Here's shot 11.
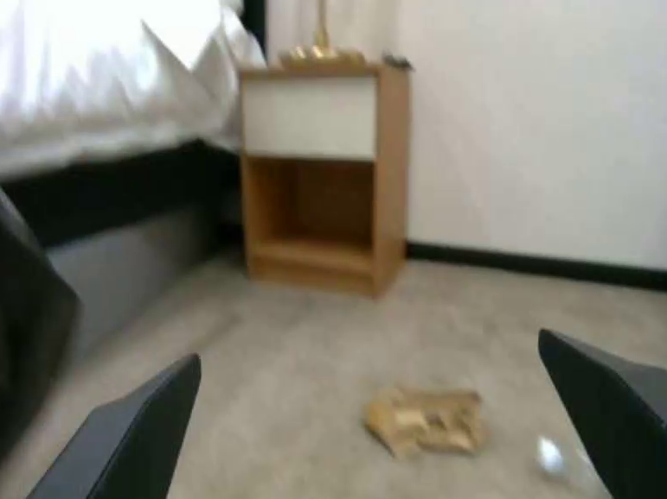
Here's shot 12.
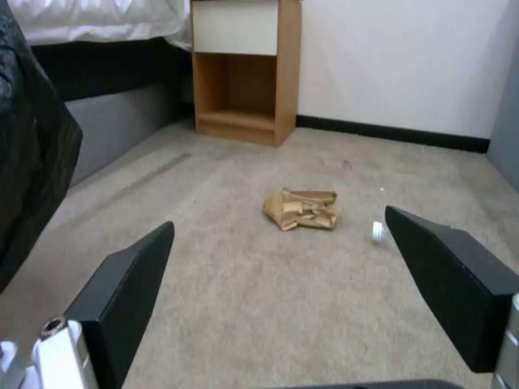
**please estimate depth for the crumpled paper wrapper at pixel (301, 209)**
25.2 inches

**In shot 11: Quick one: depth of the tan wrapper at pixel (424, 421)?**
25.5 inches

